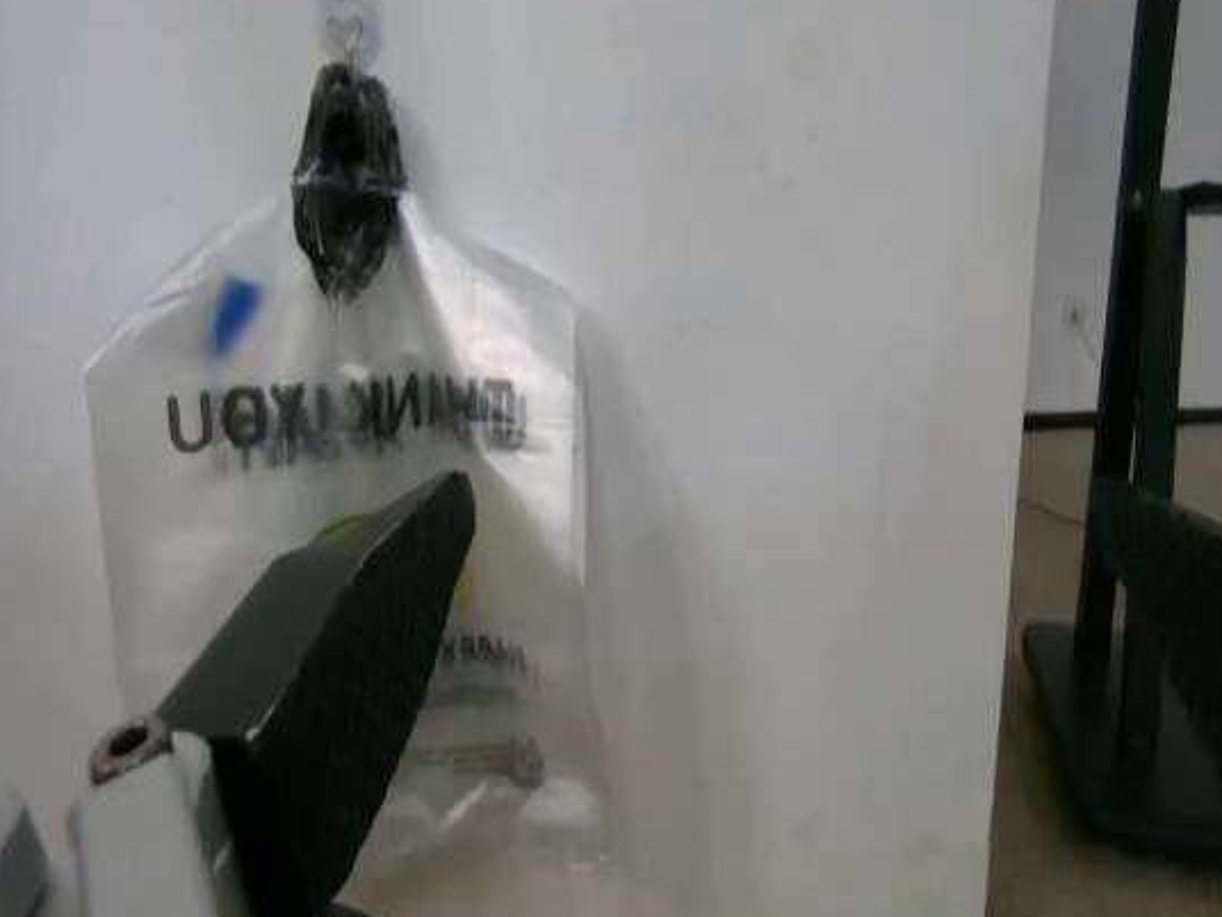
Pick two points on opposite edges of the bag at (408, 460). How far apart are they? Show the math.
Actual size: about 31.8 cm
Endpoints: (97, 479), (581, 451)
Size in the image = sqrt((581 - 97)^2 + (479 - 451)^2) = 485 px
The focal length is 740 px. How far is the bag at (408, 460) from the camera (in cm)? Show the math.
Depth = focal length * actual size / size in the image = 740 * 31.8 / 485 = 48.5 cm
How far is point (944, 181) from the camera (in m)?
0.55
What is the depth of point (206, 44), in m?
0.47
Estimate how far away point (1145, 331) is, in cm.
85.4
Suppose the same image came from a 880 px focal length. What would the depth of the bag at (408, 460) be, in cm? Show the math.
Depth = focal length * actual size / size in the image = 880 * 31.8 / 485 = 57.7 cm
